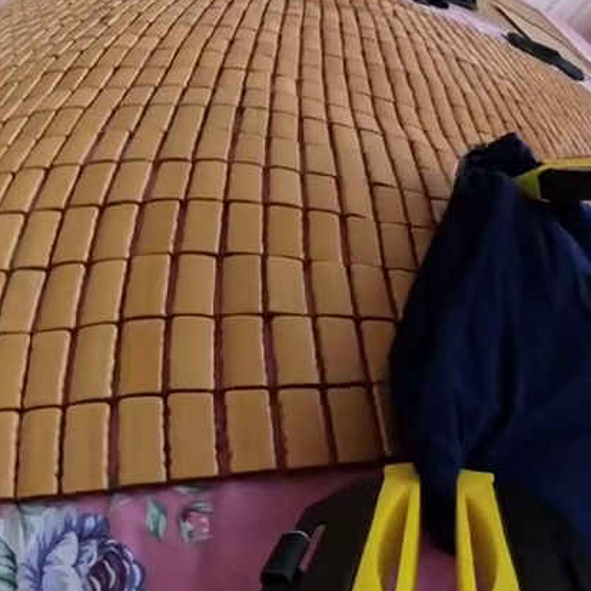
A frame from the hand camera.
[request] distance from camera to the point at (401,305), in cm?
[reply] 24.0 centimetres
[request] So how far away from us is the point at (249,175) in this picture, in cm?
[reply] 28.3 centimetres
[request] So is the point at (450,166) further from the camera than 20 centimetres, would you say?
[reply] yes
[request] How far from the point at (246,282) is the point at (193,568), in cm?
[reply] 14.3 centimetres
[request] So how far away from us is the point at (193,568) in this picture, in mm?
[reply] 144 millimetres
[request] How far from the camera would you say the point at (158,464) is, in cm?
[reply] 16.6 centimetres
